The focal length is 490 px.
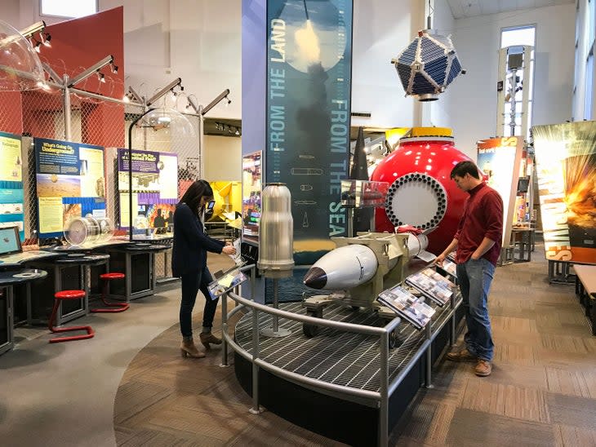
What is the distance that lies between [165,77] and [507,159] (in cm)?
895

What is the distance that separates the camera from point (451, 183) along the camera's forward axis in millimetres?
4852

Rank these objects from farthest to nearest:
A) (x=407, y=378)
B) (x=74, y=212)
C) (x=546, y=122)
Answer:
(x=546, y=122), (x=74, y=212), (x=407, y=378)

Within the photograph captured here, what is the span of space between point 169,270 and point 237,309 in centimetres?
512

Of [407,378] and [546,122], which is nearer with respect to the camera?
[407,378]

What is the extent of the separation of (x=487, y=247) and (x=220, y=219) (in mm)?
12188

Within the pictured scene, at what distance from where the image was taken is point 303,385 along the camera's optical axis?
10.2 feet

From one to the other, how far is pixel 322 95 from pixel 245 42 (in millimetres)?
1137

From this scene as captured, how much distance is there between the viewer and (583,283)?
235 inches

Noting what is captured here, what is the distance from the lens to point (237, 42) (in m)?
13.9

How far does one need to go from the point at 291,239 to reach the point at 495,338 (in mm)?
2829

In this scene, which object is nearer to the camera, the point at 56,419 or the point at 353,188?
the point at 56,419

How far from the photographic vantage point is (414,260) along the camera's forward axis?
511 centimetres

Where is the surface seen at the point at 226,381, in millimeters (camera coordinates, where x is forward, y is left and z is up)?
(3908, 571, -1263)

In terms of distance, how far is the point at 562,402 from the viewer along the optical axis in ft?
11.8

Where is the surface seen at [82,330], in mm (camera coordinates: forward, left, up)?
(5449, 2407, -1197)

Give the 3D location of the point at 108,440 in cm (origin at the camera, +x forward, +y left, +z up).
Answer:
(300, 116, -133)

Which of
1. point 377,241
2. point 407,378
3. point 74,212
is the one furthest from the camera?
point 74,212

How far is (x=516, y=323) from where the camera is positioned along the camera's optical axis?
5820 millimetres

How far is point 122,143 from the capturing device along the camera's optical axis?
1084cm

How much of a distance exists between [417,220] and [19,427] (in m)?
3.73

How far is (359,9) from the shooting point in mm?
14367

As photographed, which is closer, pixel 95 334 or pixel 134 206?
pixel 95 334
